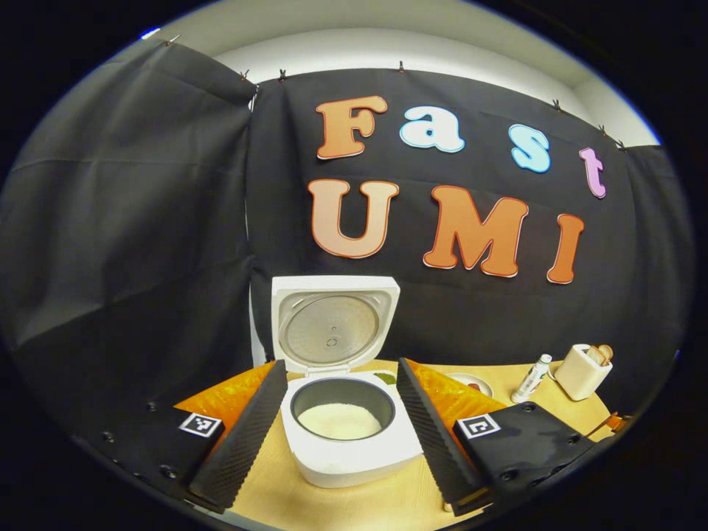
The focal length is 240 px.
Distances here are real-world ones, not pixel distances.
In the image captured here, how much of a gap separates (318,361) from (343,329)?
97 millimetres

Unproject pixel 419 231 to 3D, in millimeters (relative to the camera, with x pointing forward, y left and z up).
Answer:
(710, -204, 119)

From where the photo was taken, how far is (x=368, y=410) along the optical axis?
469mm

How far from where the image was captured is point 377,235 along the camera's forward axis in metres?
0.732

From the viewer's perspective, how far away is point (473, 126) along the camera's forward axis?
60.1 centimetres

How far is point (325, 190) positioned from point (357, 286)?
50.6 cm

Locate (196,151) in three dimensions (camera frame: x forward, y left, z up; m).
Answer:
(0.521, 0.476, 0.401)

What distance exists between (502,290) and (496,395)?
406mm

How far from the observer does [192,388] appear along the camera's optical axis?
58.7 centimetres

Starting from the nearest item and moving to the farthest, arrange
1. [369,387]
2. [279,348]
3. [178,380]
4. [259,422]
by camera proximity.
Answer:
[259,422] → [279,348] → [369,387] → [178,380]

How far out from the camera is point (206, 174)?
58.8 centimetres

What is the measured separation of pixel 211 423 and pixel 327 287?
263 mm

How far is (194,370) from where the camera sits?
2.006 ft

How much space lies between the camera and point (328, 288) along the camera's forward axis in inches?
12.56

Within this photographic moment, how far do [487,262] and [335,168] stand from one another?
612 millimetres

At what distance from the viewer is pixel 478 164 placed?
634 millimetres

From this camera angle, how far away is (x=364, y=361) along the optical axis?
16.94 inches

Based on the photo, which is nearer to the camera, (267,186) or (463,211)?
(463,211)

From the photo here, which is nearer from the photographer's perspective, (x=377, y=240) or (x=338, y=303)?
(x=338, y=303)

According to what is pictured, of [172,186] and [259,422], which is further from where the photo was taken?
[172,186]

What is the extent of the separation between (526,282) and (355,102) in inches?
37.10

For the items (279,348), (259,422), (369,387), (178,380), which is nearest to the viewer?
(259,422)

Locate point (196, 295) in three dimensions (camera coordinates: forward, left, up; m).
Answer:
(0.633, 0.507, -0.109)
